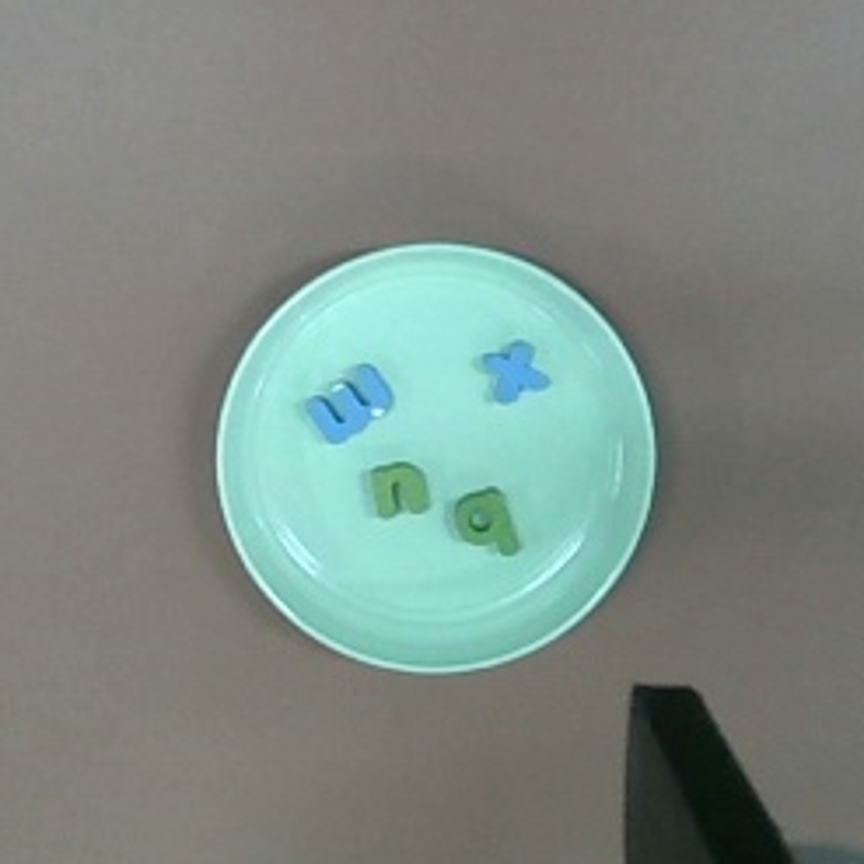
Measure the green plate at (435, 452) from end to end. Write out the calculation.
Physical size ≈ 19.9 cm
Edges: (218, 458), (652, 458)
Apparent size = 652 - 218 = 434 px
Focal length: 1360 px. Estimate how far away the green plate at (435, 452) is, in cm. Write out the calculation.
Depth = focal length · physical size / apparent size = 1360 · 19.9 / 434 = 62.4 cm
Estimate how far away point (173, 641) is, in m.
0.655
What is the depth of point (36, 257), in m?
0.639
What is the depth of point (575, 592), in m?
0.631
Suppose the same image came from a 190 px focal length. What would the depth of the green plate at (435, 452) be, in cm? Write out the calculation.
Depth = focal length · physical size / apparent size = 190 · 19.9 / 434 = 8.7 cm
